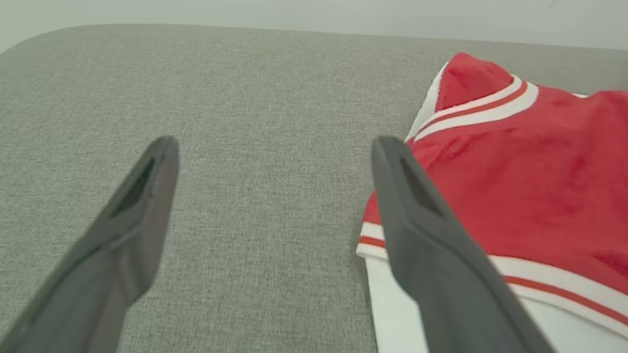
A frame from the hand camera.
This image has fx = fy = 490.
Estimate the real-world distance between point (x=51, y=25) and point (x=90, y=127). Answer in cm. It's about 41.8 cm.
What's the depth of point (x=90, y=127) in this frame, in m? The depth is 0.304 m.
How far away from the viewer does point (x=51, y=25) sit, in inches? Depth: 24.3 in.
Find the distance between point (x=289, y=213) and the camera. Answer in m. Roughly 0.253 m from the viewpoint.
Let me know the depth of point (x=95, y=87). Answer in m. The camera is 0.346 m from point (x=95, y=87).
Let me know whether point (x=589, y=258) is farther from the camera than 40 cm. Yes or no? no
